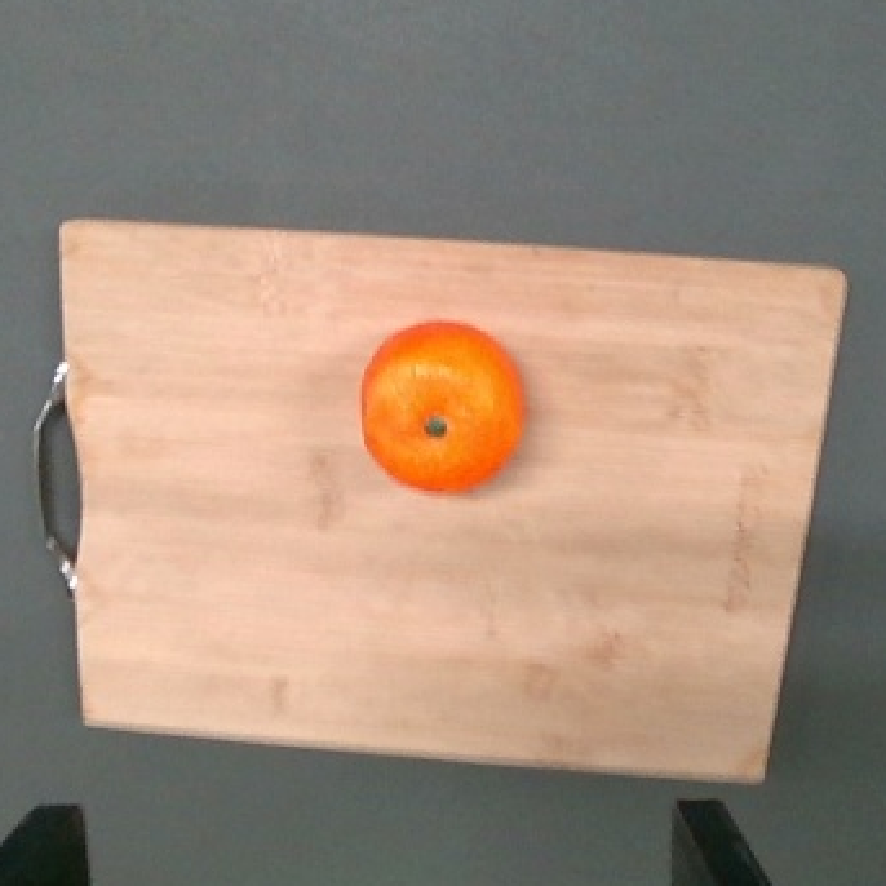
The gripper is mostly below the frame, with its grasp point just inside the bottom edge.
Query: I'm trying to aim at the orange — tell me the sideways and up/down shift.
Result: 0.8 centimeters to the right and 7.7 centimeters up
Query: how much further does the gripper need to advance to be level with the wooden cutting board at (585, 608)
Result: 29.2 centimeters
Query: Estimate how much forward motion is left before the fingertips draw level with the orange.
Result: 22.2 centimeters
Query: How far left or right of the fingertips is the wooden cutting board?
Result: 7.3 centimeters to the right
